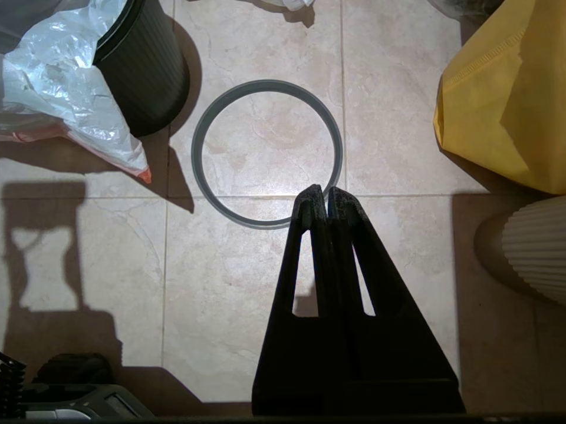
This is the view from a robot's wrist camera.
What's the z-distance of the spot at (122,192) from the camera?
Looks like 26.0 in.
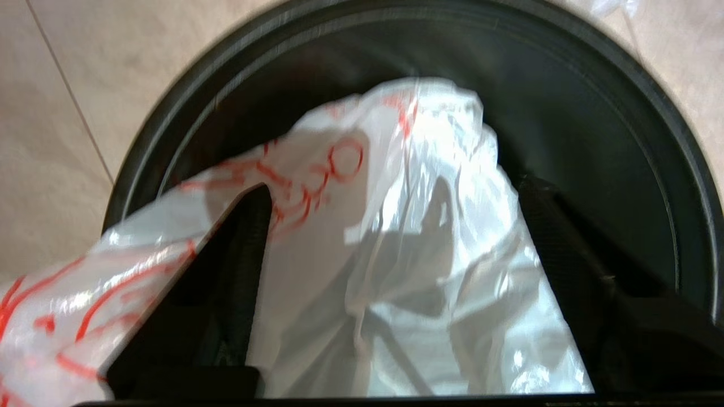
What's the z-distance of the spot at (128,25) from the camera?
Looks like 16.6 in.
